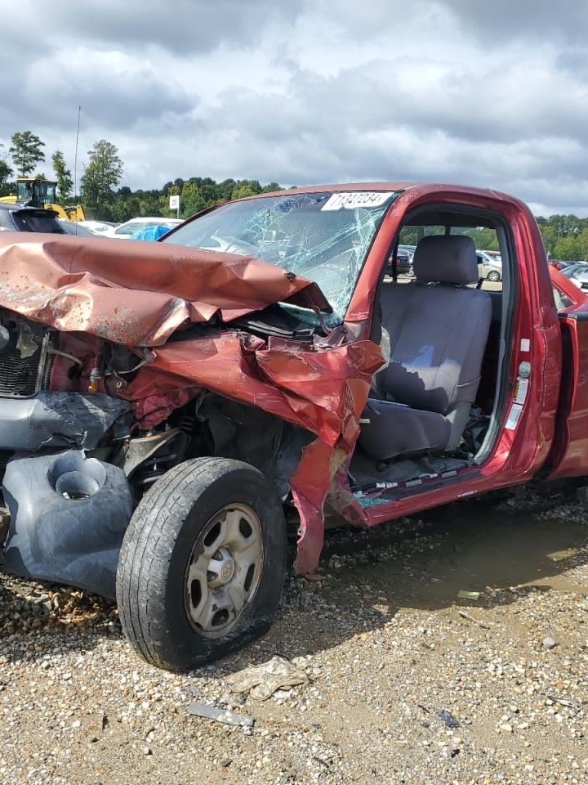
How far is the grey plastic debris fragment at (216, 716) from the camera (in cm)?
271.1
